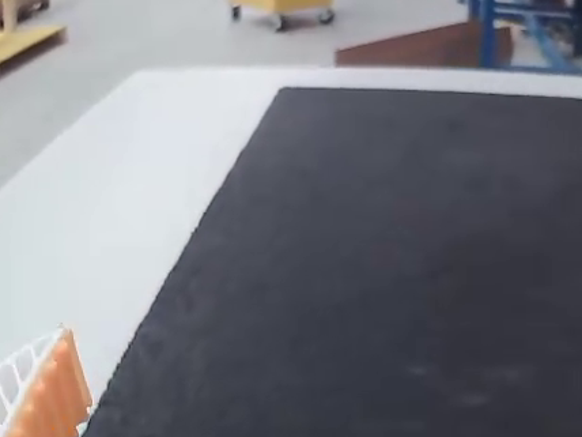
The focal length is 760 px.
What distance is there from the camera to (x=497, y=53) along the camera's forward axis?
3.179m

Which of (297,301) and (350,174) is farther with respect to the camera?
(350,174)

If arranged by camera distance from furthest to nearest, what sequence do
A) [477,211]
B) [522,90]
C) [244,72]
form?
[244,72] > [522,90] > [477,211]

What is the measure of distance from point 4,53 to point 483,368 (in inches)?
183.99

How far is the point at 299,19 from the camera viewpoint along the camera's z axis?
5.261m

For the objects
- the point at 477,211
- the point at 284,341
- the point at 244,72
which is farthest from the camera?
the point at 244,72

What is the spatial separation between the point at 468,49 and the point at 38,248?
287.1 cm

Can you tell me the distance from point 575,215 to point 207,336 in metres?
0.334

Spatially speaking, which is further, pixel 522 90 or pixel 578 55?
pixel 578 55

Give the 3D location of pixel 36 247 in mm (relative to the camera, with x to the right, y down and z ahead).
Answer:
(-227, 24, 624)

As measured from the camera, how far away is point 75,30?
5.454m

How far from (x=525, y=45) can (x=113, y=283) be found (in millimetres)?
3568

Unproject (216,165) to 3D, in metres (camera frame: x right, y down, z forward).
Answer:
(-0.075, -0.053, 0.755)

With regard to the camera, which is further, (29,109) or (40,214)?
(29,109)

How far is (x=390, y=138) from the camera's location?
78.8cm

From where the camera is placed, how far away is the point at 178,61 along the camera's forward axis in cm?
430.8

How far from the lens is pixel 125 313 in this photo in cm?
51.7

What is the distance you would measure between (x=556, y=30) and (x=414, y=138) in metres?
4.188

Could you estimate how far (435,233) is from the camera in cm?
58.9

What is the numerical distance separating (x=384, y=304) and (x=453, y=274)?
64mm

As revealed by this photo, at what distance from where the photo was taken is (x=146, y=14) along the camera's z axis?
575.2 cm

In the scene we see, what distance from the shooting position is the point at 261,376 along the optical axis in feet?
1.434

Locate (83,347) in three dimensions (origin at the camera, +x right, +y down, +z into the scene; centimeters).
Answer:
(-14.2, 8.6, 48.1)
